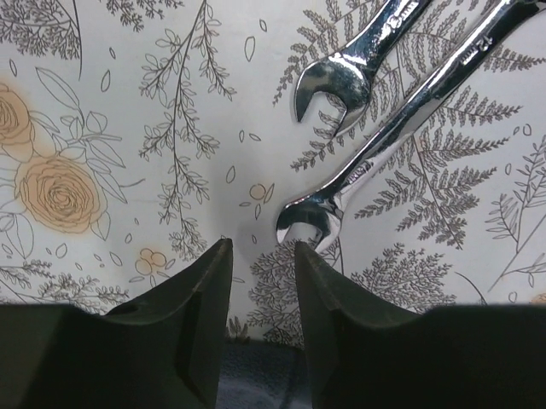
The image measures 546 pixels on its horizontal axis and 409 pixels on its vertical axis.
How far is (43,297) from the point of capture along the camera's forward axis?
0.18 meters

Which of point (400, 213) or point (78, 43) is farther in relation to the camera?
point (400, 213)

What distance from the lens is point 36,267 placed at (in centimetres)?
17.3

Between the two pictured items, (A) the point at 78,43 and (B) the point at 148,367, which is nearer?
(B) the point at 148,367

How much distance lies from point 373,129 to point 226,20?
7.1 cm

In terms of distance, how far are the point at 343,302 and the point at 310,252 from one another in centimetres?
4.6

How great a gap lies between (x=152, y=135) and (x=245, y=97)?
43mm

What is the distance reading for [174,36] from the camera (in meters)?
0.12

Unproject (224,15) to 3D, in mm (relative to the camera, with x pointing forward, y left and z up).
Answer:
(122, 15, 71)

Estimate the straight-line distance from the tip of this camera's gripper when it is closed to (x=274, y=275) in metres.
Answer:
0.03

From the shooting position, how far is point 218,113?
0.448 ft

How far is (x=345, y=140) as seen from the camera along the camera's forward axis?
0.14 meters

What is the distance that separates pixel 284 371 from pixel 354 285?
0.10 meters

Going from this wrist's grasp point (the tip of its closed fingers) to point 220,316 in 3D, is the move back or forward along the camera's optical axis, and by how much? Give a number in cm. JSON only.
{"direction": "back", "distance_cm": 3.2}

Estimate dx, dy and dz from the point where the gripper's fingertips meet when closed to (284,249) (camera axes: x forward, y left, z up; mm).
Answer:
(12, -10, -2)

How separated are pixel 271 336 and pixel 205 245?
2.62 inches

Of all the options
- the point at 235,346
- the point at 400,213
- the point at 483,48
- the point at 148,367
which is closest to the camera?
the point at 148,367

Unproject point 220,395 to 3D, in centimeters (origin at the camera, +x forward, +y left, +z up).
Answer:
(18.3, 2.5, -10.4)

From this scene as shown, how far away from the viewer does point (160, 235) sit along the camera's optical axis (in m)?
0.16

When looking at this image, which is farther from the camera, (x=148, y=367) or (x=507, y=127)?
(x=507, y=127)

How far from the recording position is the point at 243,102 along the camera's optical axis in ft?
0.44

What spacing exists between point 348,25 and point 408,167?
6.2cm

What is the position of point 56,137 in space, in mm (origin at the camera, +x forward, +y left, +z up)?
(143, 91, 30)

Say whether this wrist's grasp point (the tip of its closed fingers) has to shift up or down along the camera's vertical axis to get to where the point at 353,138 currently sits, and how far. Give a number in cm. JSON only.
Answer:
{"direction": "up", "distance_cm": 4.7}

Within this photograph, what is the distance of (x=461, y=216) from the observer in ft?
0.49

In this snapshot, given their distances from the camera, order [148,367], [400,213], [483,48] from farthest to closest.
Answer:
1. [400,213]
2. [483,48]
3. [148,367]

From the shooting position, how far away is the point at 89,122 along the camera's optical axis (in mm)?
140
